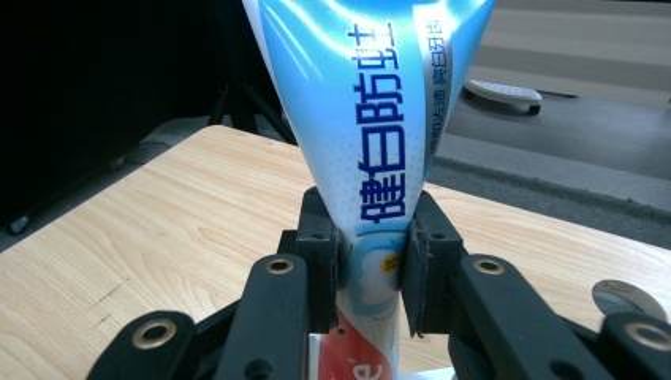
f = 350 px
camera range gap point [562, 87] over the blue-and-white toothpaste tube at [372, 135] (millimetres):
1155
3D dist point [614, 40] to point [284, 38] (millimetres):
1425
